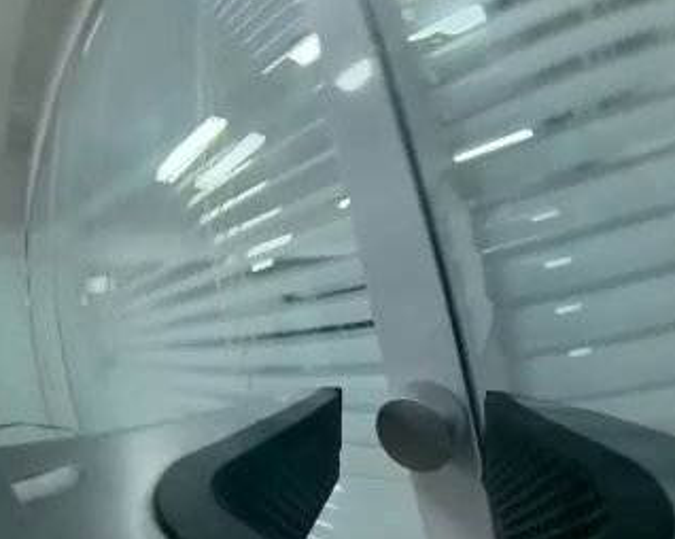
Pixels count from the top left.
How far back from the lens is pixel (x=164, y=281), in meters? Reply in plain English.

In camera coordinates, pixel (x=164, y=281) has a depth of 0.318 meters.

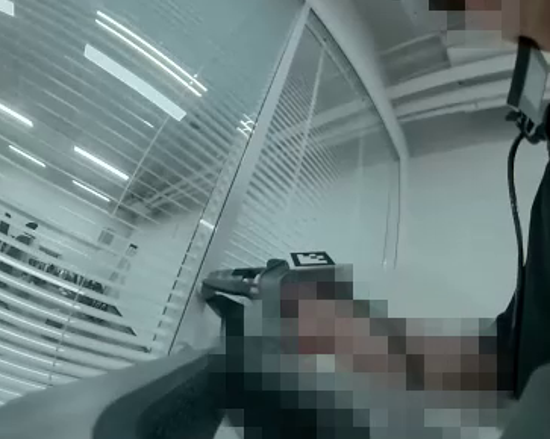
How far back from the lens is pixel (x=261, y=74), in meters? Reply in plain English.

In camera coordinates, pixel (x=261, y=74) has a depth of 0.549 meters.

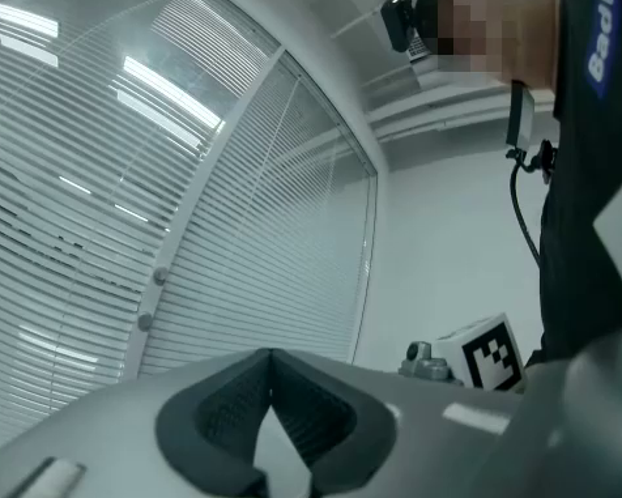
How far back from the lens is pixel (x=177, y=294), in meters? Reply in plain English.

In camera coordinates, pixel (x=177, y=294) has a depth of 0.376 meters.

